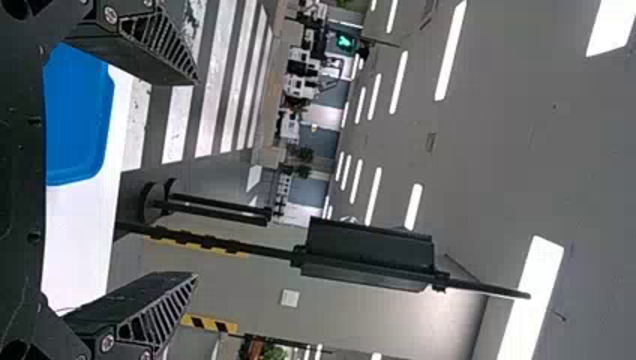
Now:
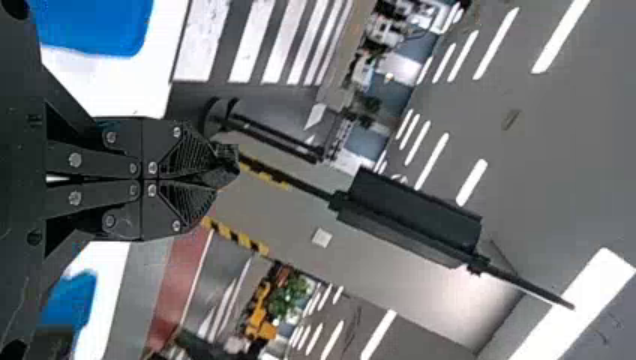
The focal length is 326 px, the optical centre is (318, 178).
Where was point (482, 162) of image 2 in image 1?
[417, 186]
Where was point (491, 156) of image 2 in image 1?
[424, 179]
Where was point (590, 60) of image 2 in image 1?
[475, 84]
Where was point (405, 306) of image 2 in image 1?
[388, 344]
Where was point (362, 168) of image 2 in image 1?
[312, 218]
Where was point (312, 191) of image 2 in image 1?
[270, 253]
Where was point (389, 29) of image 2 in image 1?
[304, 84]
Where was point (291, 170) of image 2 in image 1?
[243, 237]
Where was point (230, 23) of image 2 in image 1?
[153, 109]
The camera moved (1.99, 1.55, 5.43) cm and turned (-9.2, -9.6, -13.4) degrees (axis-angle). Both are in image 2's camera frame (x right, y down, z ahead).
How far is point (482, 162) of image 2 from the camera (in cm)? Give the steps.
In image 1: (417, 186)
Lens distortion: small
With the camera's turn undone = (417, 186) rotated by (9.2, 9.6, 13.4) degrees = (482, 164)
Parallax in y = 164 - 162 = 2 px, too small to triangulate
Depth by eye ~ 399.7 cm
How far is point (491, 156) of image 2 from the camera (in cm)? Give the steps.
In image 1: (424, 179)
Lens distortion: small
With the camera's turn undone = (424, 179) rotated by (9.2, 9.6, 13.4) degrees = (492, 158)
Parallax in y = 158 - 156 = 2 px, too small to triangulate
Depth by eye ~ 383.0 cm
